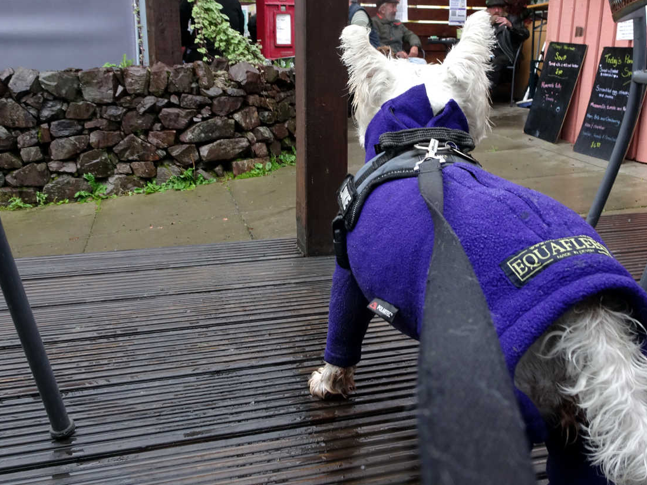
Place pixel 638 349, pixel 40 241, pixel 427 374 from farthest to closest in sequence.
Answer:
1. pixel 40 241
2. pixel 638 349
3. pixel 427 374

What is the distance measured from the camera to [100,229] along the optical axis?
458 centimetres

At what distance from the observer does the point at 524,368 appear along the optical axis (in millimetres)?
1079

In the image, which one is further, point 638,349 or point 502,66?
point 502,66

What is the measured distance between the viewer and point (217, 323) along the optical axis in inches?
96.2

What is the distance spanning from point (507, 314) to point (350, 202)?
66 centimetres

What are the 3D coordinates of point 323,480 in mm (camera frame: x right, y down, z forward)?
(0, 648, 1559)

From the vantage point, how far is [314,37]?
2992mm

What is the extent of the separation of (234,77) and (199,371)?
4249mm

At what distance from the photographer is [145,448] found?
1.70m

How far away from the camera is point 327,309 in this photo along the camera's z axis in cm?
256

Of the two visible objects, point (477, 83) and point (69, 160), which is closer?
point (477, 83)

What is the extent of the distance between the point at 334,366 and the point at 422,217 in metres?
0.82

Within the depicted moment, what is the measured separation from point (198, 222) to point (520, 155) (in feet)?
11.9

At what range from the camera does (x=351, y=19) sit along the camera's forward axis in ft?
22.1

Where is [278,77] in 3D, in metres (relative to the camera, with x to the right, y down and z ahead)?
(-0.49, -1.79, 6.02)

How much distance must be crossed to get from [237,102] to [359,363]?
13.7 ft

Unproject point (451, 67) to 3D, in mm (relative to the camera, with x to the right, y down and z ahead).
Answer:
(399, -544, 1720)

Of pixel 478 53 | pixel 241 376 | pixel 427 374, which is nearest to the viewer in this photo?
pixel 427 374

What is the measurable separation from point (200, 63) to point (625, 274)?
5273 millimetres

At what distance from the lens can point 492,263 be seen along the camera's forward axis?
105 cm

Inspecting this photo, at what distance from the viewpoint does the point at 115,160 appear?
5.47m
